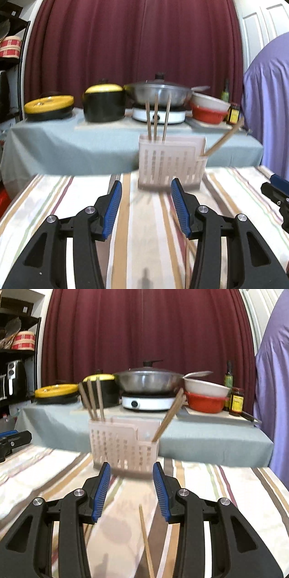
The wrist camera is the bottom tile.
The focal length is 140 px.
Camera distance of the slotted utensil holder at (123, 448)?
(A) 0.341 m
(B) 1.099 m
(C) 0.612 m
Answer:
A
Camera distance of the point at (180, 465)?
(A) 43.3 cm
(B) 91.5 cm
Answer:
A
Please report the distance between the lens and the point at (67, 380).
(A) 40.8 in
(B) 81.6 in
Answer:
A
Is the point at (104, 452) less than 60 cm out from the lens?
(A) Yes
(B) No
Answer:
A
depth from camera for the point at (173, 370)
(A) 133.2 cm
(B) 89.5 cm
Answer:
B
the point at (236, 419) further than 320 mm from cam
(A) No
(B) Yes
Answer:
B
